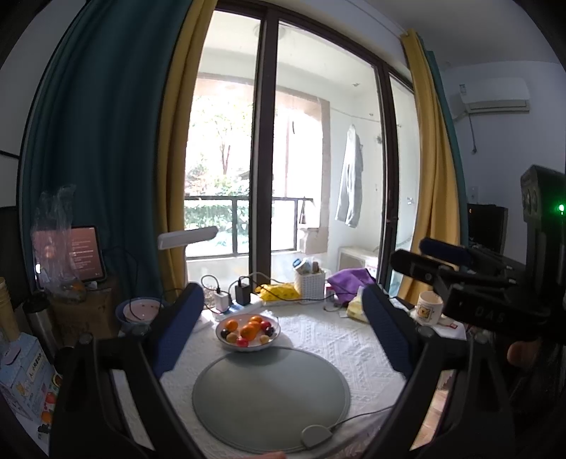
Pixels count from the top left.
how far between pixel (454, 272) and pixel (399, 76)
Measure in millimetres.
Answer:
Around 1786 millimetres, point to point.
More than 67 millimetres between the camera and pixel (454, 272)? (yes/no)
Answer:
yes
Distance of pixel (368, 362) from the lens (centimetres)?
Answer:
Around 41.4 centimetres.
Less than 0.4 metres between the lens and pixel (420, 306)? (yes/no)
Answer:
no
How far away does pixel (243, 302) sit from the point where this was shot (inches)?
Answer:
Maybe 27.1 inches.
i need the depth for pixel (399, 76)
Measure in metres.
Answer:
The depth is 1.168 metres.
